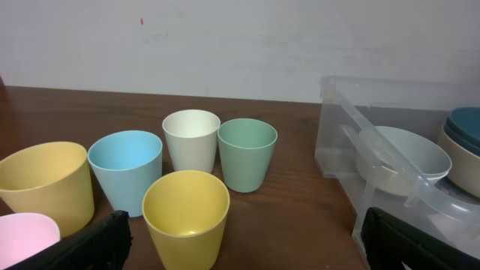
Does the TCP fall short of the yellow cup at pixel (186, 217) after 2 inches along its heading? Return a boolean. True
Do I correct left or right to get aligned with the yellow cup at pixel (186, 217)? Left.
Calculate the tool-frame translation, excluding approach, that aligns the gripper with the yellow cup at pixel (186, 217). Left: 2.4 inches, then down: 4.9 inches.
